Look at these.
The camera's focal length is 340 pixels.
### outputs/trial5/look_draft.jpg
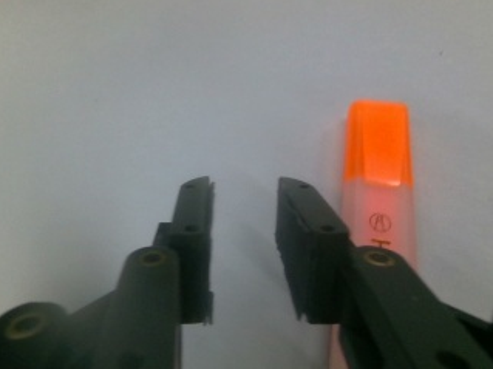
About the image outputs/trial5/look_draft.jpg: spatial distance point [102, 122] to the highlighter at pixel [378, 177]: 13.2 centimeters
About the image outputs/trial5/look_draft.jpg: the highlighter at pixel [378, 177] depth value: 13.1 centimeters
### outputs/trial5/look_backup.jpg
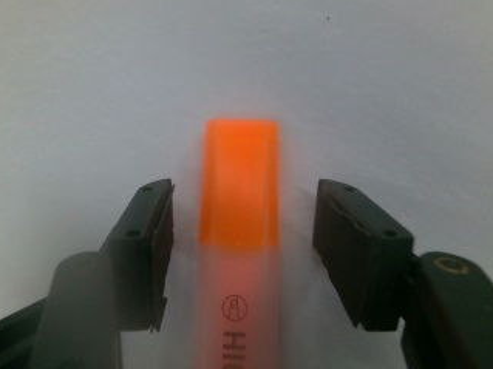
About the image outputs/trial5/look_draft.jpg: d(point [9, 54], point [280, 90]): 17.1 centimeters
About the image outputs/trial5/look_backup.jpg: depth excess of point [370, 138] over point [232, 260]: 2.3 centimeters
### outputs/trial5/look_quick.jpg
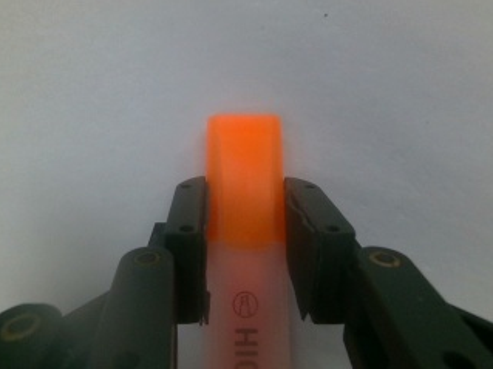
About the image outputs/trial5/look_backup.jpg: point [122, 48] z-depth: 12.3 centimeters
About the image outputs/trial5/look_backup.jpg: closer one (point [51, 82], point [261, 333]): point [261, 333]
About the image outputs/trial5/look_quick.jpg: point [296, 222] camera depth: 7.9 centimeters
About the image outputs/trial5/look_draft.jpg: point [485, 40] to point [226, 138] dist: 13.8 centimeters
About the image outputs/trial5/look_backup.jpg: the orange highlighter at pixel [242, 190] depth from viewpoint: 10.2 centimeters
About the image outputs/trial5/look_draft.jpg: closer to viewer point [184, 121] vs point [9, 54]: point [184, 121]
